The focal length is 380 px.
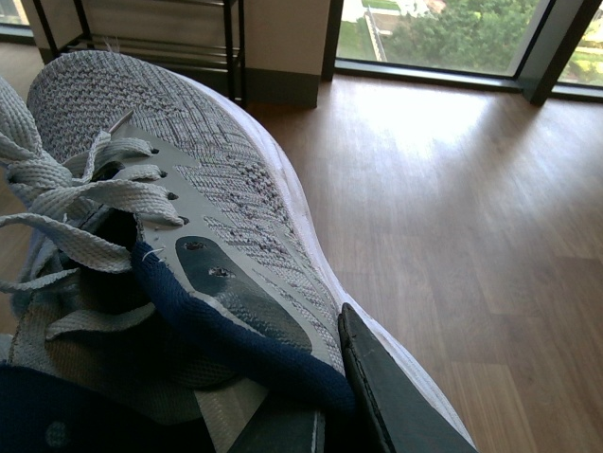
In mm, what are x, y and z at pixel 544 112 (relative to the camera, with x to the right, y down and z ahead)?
(1022, -480, 1572)

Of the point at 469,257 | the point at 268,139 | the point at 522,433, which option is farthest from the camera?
the point at 469,257

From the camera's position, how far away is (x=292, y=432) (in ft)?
0.187

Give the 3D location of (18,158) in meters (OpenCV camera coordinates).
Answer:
(-0.079, -0.019, 0.105)

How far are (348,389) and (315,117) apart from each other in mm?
1262

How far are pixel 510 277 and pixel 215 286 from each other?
879 mm

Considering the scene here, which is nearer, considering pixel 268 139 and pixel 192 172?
pixel 192 172

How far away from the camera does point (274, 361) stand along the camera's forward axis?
0.064m

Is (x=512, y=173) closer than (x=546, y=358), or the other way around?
(x=546, y=358)

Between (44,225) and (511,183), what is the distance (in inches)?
48.28

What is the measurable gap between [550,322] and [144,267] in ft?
2.818

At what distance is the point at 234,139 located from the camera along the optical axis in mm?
145

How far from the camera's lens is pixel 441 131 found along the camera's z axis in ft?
4.291

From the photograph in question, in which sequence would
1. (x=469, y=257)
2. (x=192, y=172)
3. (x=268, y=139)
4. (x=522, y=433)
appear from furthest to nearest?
(x=469, y=257), (x=522, y=433), (x=268, y=139), (x=192, y=172)

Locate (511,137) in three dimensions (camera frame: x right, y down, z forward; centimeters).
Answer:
(75.2, -31.7, 134.2)

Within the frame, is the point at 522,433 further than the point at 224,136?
Yes

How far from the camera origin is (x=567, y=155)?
129.3 cm

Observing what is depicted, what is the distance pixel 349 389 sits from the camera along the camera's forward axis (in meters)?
0.066

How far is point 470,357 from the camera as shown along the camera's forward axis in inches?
25.91

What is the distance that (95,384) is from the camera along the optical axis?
0.332 feet

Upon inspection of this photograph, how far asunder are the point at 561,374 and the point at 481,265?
0.824ft

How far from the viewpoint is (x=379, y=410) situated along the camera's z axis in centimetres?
6.2

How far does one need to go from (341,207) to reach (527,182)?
0.621 m
